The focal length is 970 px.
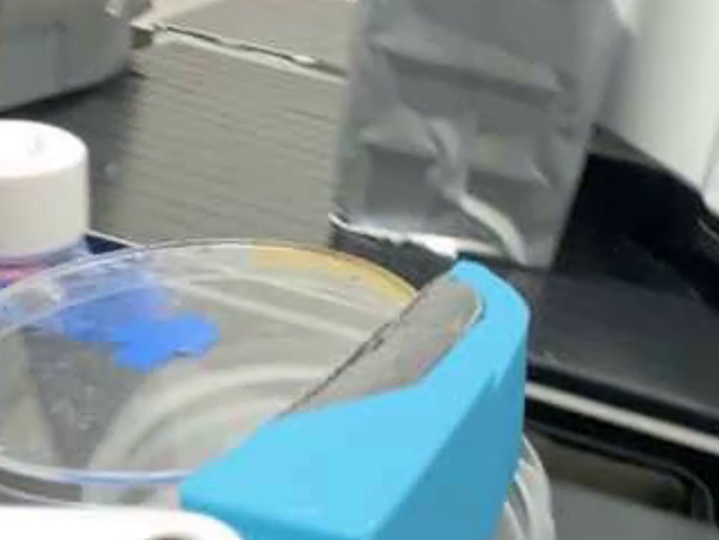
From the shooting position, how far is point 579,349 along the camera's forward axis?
320 mm

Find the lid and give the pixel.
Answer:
[170,411]

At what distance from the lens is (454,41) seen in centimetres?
34.3

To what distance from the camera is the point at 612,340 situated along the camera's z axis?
32.8cm

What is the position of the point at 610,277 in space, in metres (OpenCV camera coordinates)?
(0.099, 0.003, 0.375)

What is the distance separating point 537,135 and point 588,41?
3.9 cm

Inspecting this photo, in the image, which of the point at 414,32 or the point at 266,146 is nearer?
the point at 414,32

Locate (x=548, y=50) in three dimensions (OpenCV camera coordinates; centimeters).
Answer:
(6.7, -7.8, 33.5)

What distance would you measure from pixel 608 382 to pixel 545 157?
0.09 m

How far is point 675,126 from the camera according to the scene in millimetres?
364

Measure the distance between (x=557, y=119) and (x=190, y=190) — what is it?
14.9cm

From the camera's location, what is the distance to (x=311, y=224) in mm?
384

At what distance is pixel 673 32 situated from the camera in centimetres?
36.5

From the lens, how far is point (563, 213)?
358mm

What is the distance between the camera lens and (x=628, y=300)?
359 mm

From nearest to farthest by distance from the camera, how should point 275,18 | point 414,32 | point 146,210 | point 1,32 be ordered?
point 414,32 < point 146,210 < point 1,32 < point 275,18

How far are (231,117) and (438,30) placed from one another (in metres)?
0.17

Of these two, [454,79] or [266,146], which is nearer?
[454,79]
